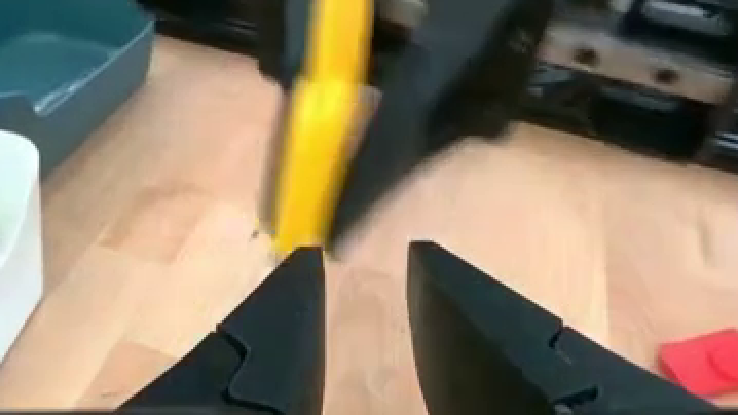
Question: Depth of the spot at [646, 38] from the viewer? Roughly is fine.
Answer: About 173mm.

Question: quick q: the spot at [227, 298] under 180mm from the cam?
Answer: No.

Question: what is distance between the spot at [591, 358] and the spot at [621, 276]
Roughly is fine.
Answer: ~355mm

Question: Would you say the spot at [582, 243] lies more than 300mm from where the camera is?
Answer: Yes.

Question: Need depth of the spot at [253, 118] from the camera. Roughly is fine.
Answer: I'd estimate 469mm.

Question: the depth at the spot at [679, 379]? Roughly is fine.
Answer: 348mm, roughly.

